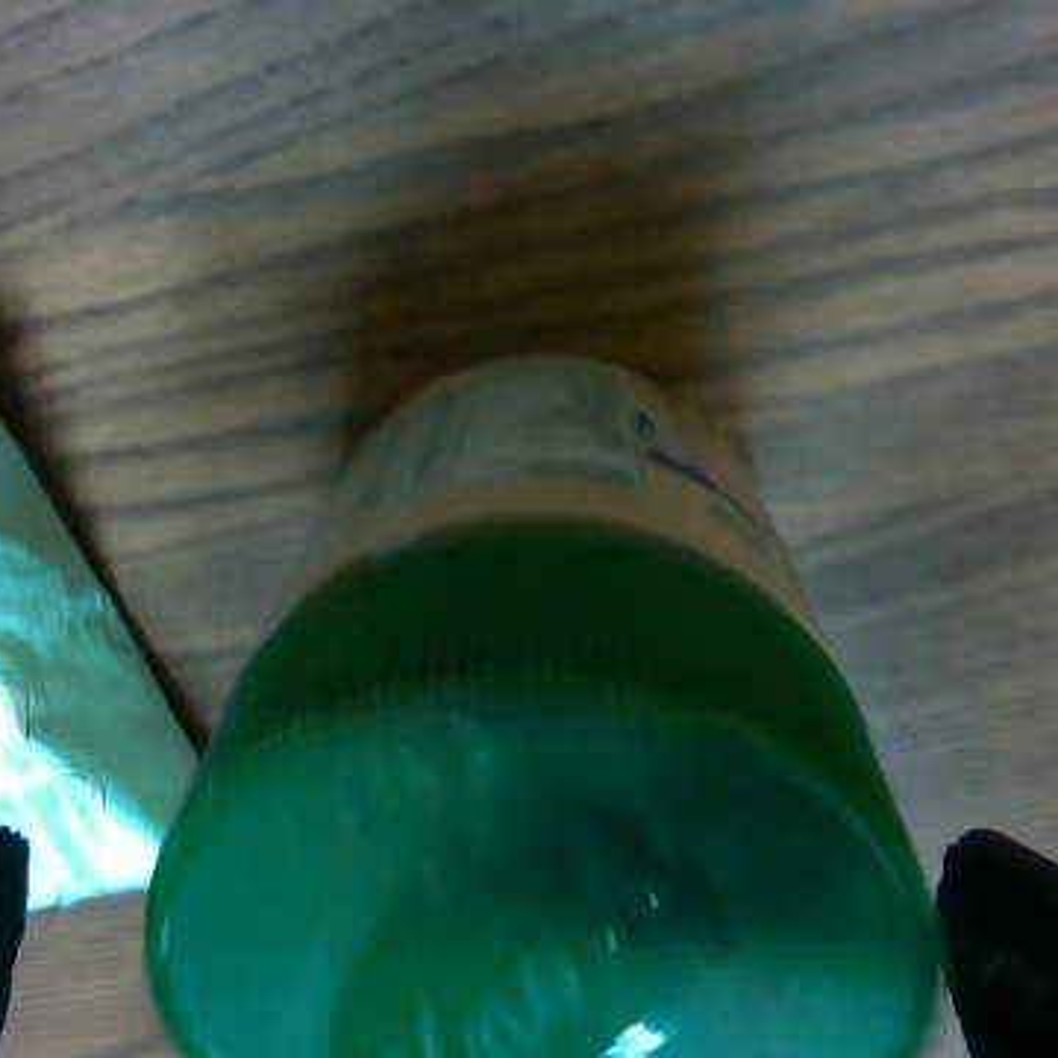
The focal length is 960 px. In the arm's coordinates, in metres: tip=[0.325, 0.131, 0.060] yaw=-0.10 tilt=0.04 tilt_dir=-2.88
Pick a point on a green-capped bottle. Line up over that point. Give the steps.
Green-capped bottle: at (539, 794)
Where the gripper would land: (504, 563)
Offset right in the picture ≈ 0.004 m
Offset up in the picture ≈ 0.026 m (measured in the arm's xy plane; from this camera angle, the point appears below the landing spot)
Picture right, in the arm's axes = (cos(yaw), sin(yaw)) = (cos(-0.10), sin(-0.10)) = (0.995, -0.100)
Picture up, in the arm's axes = (-sin(yaw), cos(yaw)) = (0.100, 0.995)
Move = offset right × picture right + offset up × picture up = 0.004 × (0.995, -0.100) + 0.026 × (0.100, 0.995) = (0.007, 0.025) m
New position = tip + move = (0.325, 0.131) + (0.007, 0.025) = (0.332, 0.156) m
Distance to move = √(0.007² + 0.025²) = 0.026 m
Lined up before the move (within 0.02 m)? 0.026 ≥ 0.02, so no
